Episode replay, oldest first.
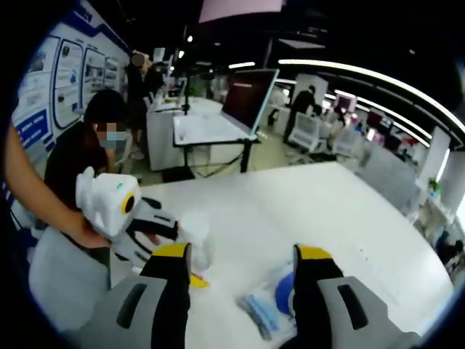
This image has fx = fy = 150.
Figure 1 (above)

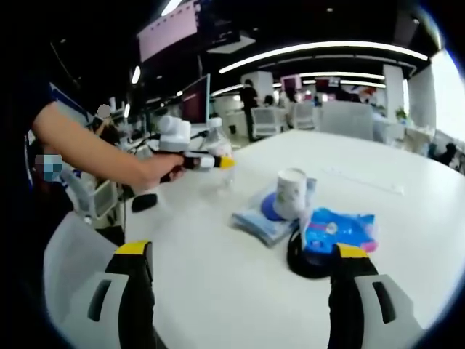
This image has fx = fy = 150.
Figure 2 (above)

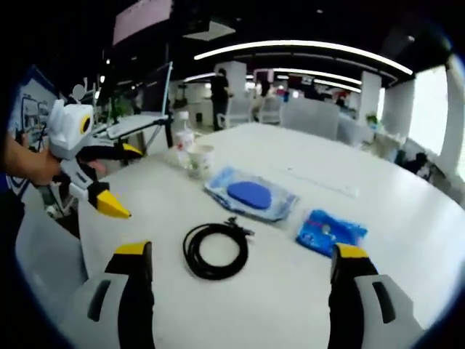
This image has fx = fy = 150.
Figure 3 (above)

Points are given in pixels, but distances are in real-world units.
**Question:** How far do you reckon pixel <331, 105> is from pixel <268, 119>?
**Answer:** 1.851 m

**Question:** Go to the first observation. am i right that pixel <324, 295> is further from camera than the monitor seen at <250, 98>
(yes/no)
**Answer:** No

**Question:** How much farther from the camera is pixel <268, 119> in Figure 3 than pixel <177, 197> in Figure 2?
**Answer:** 2.307 m

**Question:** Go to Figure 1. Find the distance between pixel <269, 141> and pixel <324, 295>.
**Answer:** 3.686 m

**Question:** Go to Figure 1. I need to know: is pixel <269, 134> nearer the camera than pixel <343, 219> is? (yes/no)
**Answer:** No

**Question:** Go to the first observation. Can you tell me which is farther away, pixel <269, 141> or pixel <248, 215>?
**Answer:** Pixel <269, 141>

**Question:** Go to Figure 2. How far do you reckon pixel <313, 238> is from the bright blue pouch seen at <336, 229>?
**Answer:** 0.045 m

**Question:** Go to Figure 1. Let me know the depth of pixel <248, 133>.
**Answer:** 0.499 m

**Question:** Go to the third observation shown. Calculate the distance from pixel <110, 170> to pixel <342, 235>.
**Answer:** 1.990 m

